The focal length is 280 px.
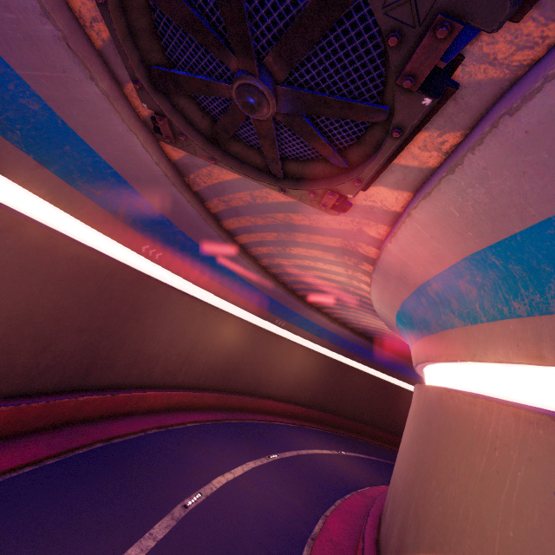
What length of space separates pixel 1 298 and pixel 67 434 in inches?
262

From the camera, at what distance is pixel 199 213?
12633 mm

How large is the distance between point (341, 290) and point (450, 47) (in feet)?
55.7

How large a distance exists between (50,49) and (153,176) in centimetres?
438

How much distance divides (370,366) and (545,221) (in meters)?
36.2

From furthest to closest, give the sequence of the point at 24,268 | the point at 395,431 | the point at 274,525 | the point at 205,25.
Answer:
1. the point at 395,431
2. the point at 274,525
3. the point at 24,268
4. the point at 205,25

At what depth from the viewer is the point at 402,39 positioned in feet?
10.8

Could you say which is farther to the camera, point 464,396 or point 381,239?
point 381,239

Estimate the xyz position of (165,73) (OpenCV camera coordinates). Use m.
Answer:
(-2.25, -4.09, 5.56)

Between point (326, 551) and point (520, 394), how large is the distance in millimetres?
10513

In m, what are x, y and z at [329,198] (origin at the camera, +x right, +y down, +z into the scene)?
(1.32, -2.00, 6.99)

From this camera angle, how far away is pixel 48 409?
37.9 ft

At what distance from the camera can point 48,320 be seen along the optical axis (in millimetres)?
10984

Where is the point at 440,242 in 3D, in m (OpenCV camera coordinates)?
(3.84, -0.83, 6.55)

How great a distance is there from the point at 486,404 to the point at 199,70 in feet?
31.7

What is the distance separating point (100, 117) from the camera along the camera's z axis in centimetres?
750

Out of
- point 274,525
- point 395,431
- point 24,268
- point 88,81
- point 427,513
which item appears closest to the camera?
point 88,81

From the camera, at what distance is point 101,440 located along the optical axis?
496 inches

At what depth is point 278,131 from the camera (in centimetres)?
640

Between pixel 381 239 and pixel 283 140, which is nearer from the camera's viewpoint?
pixel 283 140

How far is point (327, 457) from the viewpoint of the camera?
74.9ft

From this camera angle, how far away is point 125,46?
512cm
